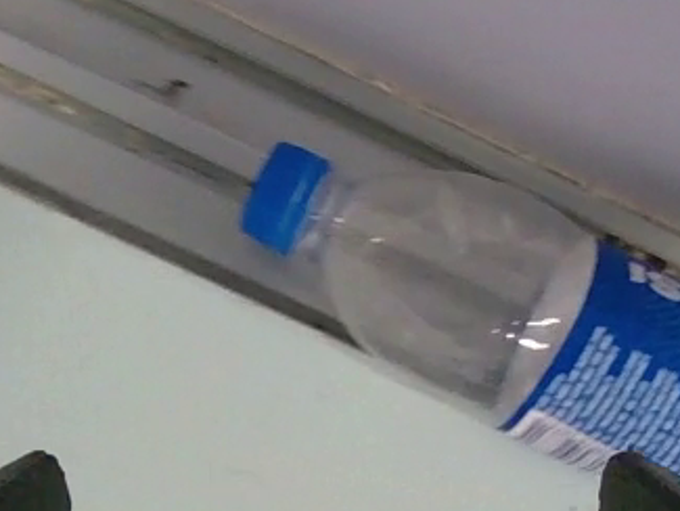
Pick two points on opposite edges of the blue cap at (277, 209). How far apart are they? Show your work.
Actual size ≈ 3.0 cm
Edges: (263, 244), (304, 149)
Size in pixels = √((304 − 263)² + (244 − 149)²) = 103 px
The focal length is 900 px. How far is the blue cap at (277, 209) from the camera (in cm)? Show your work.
Distance = focal length × actual size / size in pixels = 900 × 3.0 / 103 = 26.2 cm
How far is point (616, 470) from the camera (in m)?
0.14
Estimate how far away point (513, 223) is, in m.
0.25
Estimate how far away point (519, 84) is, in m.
0.25
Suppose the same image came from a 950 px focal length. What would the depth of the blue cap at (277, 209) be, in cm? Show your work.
Distance = focal length × actual size / size in pixels = 950 × 3.0 / 103 = 27.7 cm
